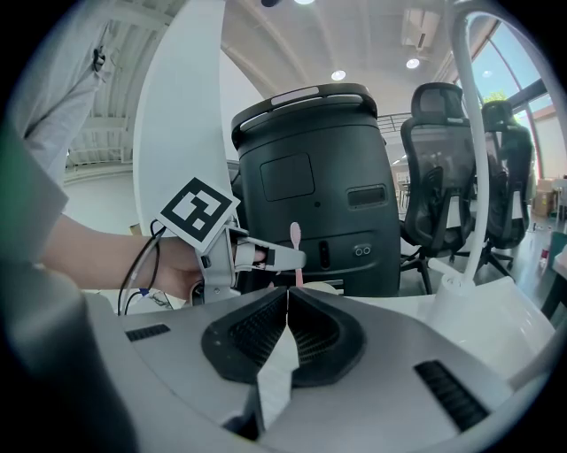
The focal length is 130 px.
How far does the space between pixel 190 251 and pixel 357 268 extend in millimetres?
426

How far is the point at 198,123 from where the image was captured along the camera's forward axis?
0.283m

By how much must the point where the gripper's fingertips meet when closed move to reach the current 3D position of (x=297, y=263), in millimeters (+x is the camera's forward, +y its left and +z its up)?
(71, -21, -4)

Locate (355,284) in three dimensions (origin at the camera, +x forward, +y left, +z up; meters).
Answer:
(0.385, -0.223, -0.204)

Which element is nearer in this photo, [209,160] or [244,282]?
[244,282]

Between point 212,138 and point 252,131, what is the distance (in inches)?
4.95

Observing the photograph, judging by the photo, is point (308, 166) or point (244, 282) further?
point (308, 166)

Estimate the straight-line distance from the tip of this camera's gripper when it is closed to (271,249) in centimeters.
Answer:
4.9

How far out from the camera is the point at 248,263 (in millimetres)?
139

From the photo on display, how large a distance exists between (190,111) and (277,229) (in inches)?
17.15

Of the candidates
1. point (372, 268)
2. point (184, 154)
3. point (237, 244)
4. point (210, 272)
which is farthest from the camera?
point (372, 268)

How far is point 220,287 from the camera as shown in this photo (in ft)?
0.388

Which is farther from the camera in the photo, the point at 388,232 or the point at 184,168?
the point at 388,232

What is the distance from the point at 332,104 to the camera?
0.303 m

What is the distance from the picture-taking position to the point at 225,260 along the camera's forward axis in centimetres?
11.6

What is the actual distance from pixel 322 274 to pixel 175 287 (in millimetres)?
387

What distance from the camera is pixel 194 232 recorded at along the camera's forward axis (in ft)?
0.332

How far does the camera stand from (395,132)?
11.404ft

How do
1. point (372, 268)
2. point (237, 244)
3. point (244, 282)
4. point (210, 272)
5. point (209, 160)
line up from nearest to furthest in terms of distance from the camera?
point (210, 272), point (237, 244), point (244, 282), point (209, 160), point (372, 268)

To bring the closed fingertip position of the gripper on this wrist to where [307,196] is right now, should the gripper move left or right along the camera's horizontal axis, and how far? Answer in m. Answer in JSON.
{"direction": "right", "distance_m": 0.066}

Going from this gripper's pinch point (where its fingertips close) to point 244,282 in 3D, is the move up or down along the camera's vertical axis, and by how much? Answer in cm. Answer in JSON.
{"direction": "down", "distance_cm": 3.1}

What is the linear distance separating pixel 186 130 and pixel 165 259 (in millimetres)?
340

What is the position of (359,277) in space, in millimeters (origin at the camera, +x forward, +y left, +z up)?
(379, -230, -178)

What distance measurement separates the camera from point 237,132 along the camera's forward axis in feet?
1.203

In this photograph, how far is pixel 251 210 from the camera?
17.48 inches

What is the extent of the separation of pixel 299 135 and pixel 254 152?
14.9cm

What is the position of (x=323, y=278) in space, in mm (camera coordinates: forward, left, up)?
(405, -118, -183)
